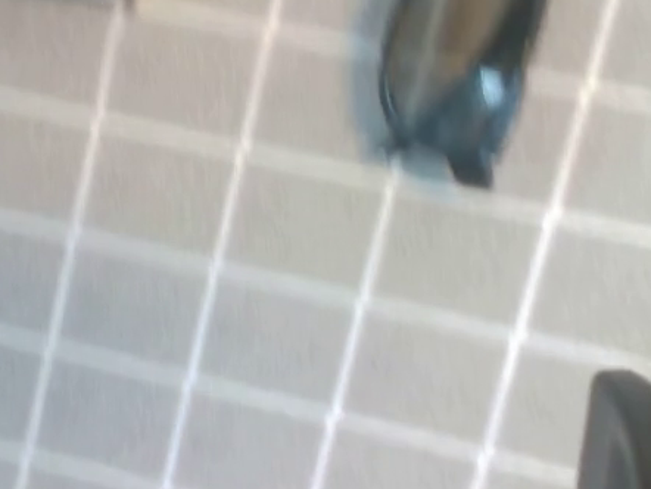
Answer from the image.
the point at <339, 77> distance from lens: 27.9 cm
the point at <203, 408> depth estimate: 28.9 cm
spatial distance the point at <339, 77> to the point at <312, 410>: 10.6 cm
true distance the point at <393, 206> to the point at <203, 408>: 9.1 cm
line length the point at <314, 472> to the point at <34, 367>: 10.0 cm
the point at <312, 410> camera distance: 28.4 cm
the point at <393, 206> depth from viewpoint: 27.8 cm
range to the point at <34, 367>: 29.6 cm
